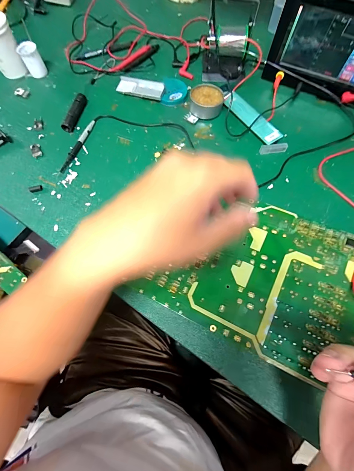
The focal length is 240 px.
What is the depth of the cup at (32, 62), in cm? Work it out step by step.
Endpoints: (22, 41), (44, 77)
Physical span: about 8.6 cm
Apparent span = sqrt((44 - 22)^2 + (77 - 41)^2) = 42 px
Distance from the camera = focal length * physical span / apparent span = 240 * 8.6 / 42 = 49.1 cm
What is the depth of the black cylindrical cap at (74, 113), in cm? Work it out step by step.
Endpoints: (83, 94), (65, 131)
Physical span: about 8.1 cm
Apparent span = sqrt((83 - 65)^2 + (131 - 94)^2) = 41 px
Distance from the camera = focal length * physical span / apparent span = 240 * 8.1 / 41 = 47.4 cm
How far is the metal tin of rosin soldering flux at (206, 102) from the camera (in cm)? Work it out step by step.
Endpoints: (206, 83), (206, 120)
Physical span: about 7.1 cm
Apparent span = 120 - 83 = 37 px
Distance from the camera = focal length * physical span / apparent span = 240 * 7.1 / 37 = 46.1 cm
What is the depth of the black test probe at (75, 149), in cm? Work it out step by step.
Endpoints: (95, 120), (60, 172)
Physical span: about 11.6 cm
Apparent span = sqrt((95 - 60)^2 + (172 - 120)^2) = 63 px
Distance from the camera = focal length * physical span / apparent span = 240 * 11.6 / 63 = 44.2 cm
